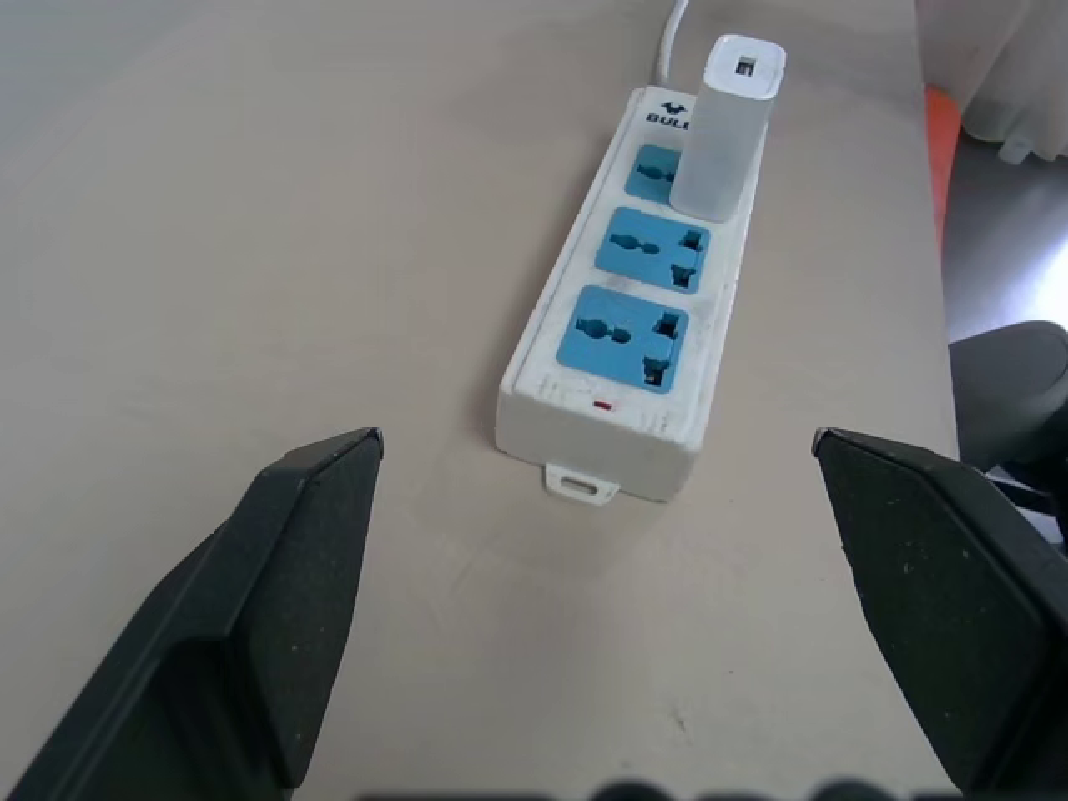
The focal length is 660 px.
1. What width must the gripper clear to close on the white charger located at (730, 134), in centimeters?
2.3 centimeters
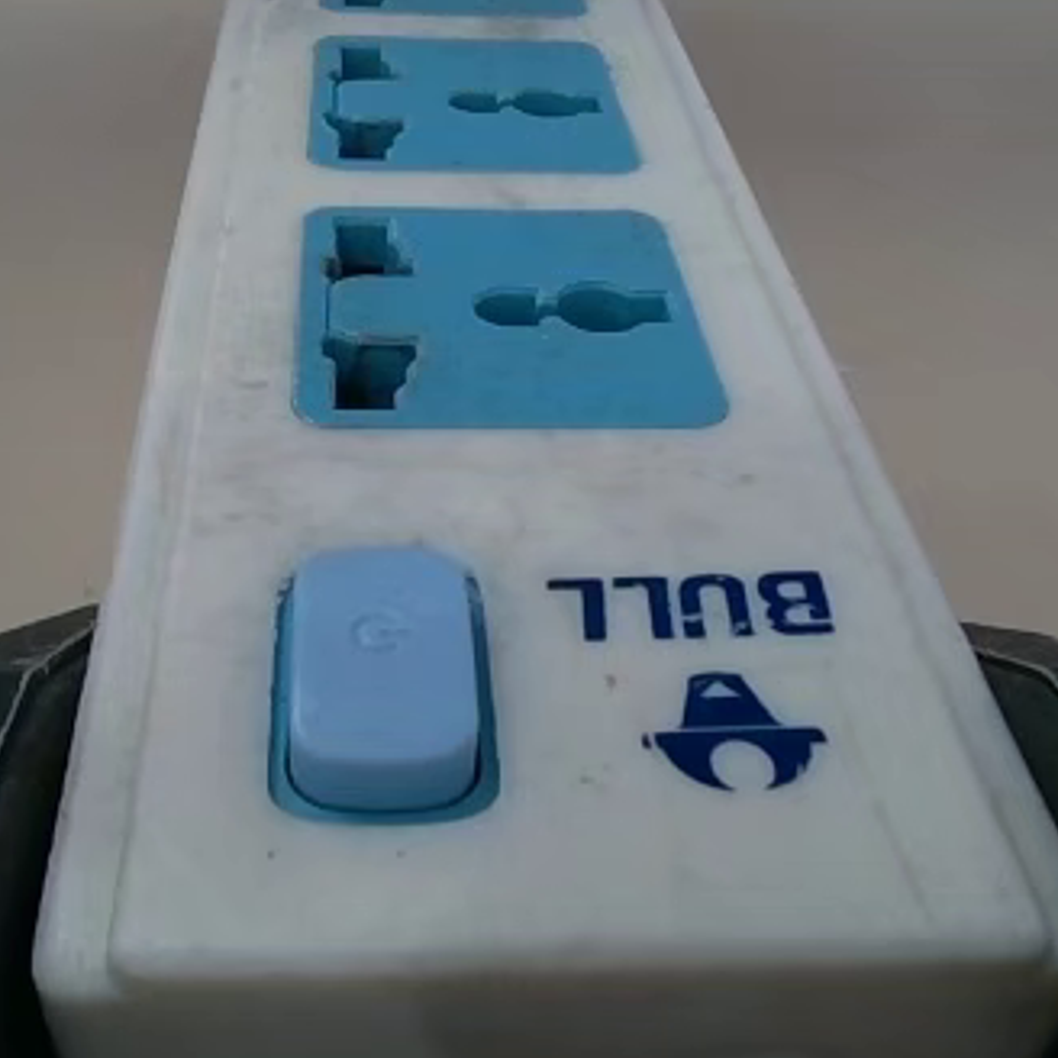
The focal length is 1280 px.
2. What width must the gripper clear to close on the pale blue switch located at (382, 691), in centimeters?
1.1 centimeters
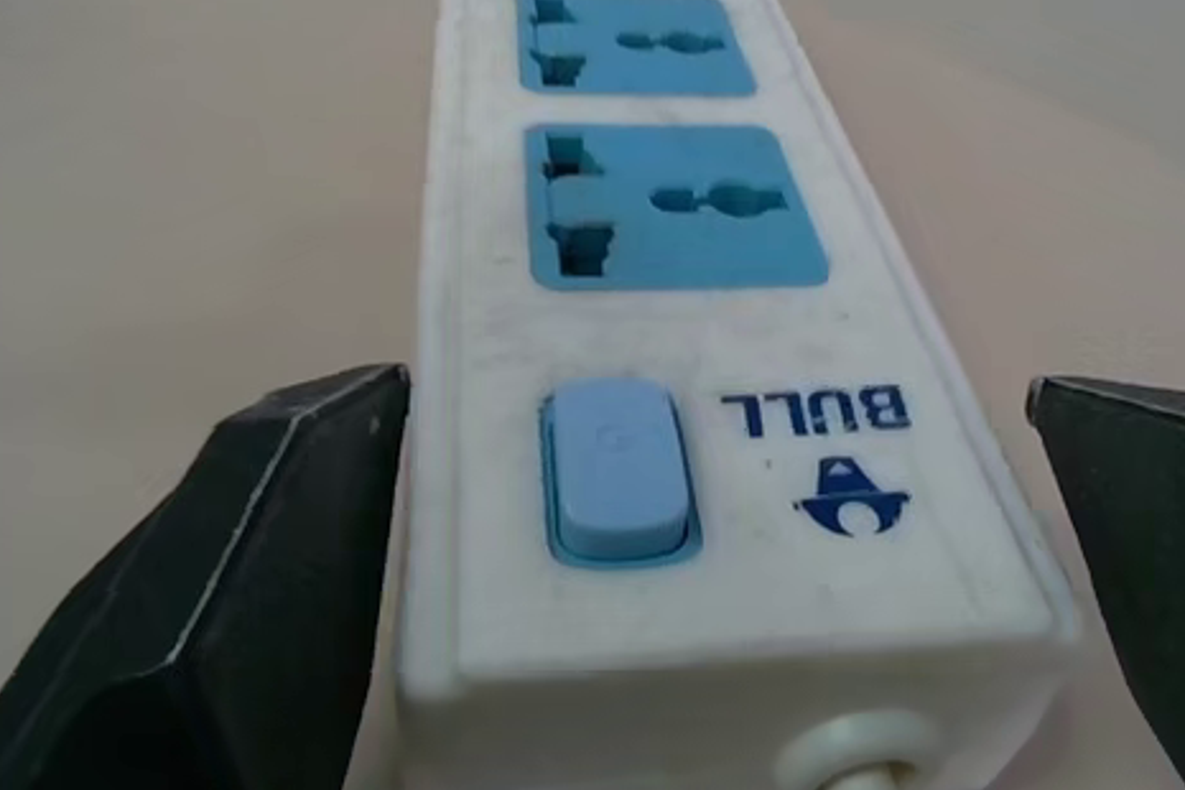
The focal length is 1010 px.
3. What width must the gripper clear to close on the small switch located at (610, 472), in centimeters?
1.3 centimeters
